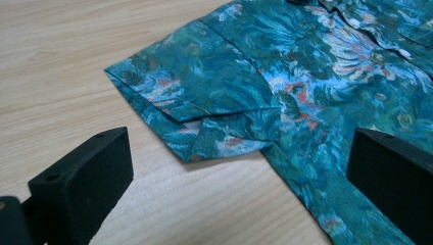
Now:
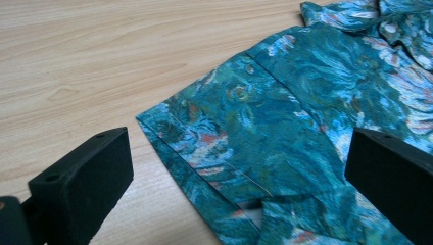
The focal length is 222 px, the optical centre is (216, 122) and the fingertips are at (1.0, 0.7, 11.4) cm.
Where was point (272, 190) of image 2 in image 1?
[209, 110]
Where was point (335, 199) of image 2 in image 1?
[262, 117]
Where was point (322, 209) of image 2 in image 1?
[249, 122]
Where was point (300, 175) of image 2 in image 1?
[235, 101]
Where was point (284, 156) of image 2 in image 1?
[224, 90]
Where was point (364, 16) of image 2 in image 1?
out of view
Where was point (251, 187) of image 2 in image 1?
[194, 109]
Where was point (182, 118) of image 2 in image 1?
[143, 68]
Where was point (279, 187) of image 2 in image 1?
[216, 108]
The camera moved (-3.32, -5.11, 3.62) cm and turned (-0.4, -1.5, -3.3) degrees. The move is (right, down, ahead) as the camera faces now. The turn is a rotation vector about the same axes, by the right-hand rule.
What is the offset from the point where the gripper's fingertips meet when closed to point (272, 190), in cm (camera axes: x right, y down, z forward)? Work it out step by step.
Match in image 1: (209, 110)
Lens distortion: small
With the camera's turn undone = (209, 110) rotated by (0.4, 1.5, 3.3) degrees = (216, 108)
Parallax in y = 108 - 190 = -82 px
Pixels from centre = 108 - 122 = -14 px
Depth = (focal length * move down - pixels from centre * move ahead) / parallax = (222 * (-5.11) - (-14) * 3.62) / (-82) = (-1134.42 - (-50.68)) / (-82) = -1083.74 / (-82) = 13.2 cm
Right of the camera = (x - centre x) * depth / focal length = (272 - 216) * 13.2 / 222 = 3.3 cm
Down from the camera = (y - centre y) * depth / focal length = (190 - 122) * 13.2 / 222 = 4.0 cm
Offset = (right, down, depth) - fingertips = (3.3, 4.0, 13.2) - (1.0, 0.7, 11.4) = (2.3, 3.3, 1.8) cm
Would the fingertips close on that exact spot? no
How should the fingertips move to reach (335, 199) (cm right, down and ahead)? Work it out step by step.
Match in image 1: (262, 117)
Lens distortion: small
With the camera's turn undone = (262, 117) rotated by (0.4, 1.5, 3.3) degrees = (268, 118)
Parallax in y = 118 - 199 = -81 px
Pixels from centre = 118 - 122 = -4 px
Depth = (focal length * move down - pixels from centre * move ahead) / parallax = (222 * (-5.11) - (-4) * 3.62) / (-81) = (-1134.42 - (-14.48)) / (-81) = -1119.94 / (-81) = 13.8 cm
Right of the camera = (x - centre x) * depth / focal length = (335 - 216) * 13.8 / 222 = 7.4 cm
Down from the camera = (y - centre y) * depth / focal length = (199 - 122) * 13.8 / 222 = 4.8 cm
Offset = (right, down, depth) - fingertips = (7.4, 4.8, 13.8) - (1.0, 0.7, 11.4) = (6.4, 4.1, 2.4) cm
Would the fingertips close on that exact spot? no
